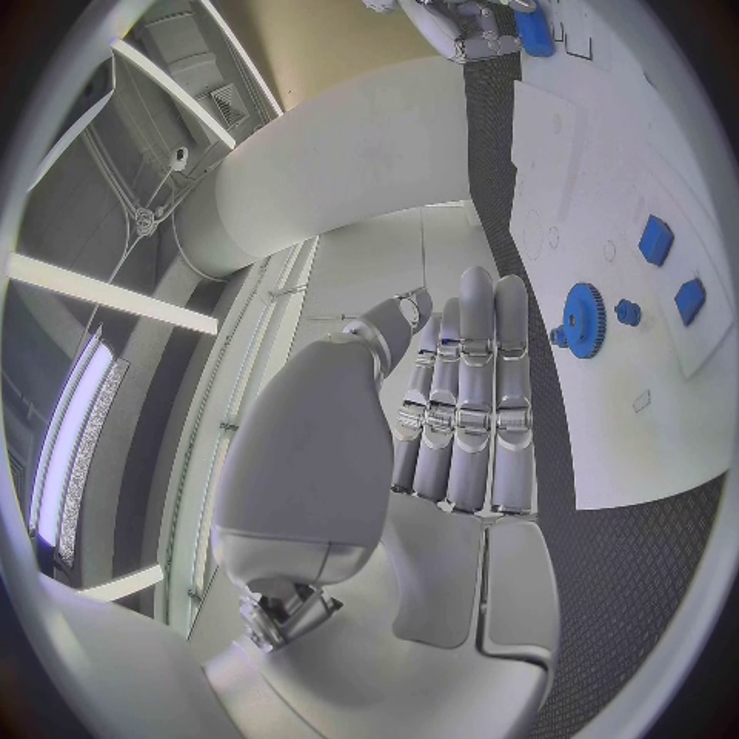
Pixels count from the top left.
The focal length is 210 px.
- distance from camera to the point at [490, 200]? (Unit: millimetres) Roughly is fine. Digits only.
= 366
- With the point at [310, 157] as zero, what's the depth of the point at [231, 276]? (Unit: millimetres) Roughly is fine. Digits only.
= 796
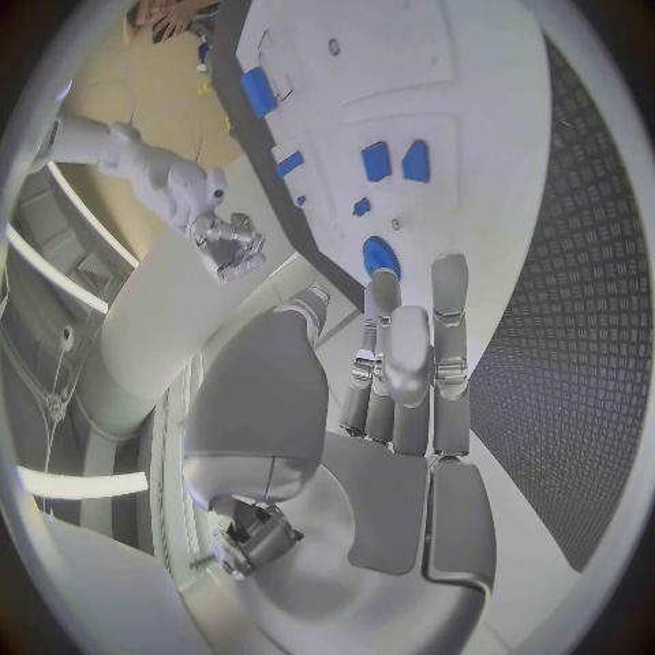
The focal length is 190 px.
- distance from camera to the point at [322, 212]? (Unit: millimetres) Roughly is fine. Digits only.
= 280
